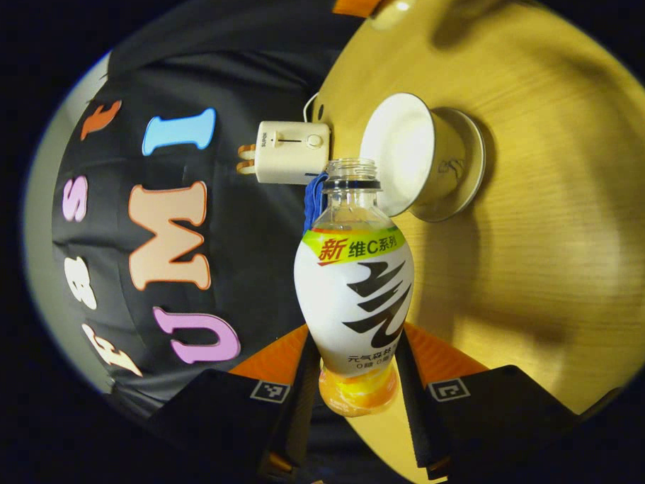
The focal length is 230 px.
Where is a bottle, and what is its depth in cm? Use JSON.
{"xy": [352, 258], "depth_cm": 8.3}
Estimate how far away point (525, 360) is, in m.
0.09
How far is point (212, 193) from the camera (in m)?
0.60
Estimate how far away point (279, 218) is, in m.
0.68
